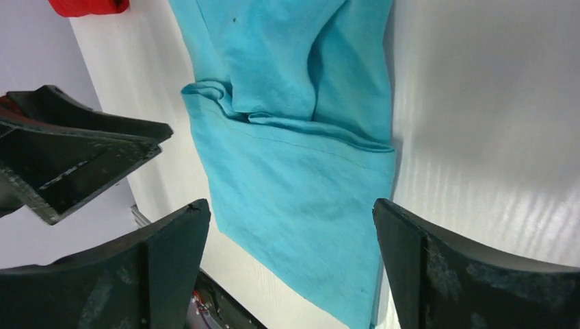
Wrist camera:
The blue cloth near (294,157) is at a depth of 0.233 metres.
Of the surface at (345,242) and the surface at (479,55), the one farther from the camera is the surface at (345,242).
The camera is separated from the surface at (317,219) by 0.244 metres.
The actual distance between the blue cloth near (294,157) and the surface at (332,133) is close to 0.046 metres.
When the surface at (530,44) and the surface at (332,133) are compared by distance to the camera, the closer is the surface at (530,44).
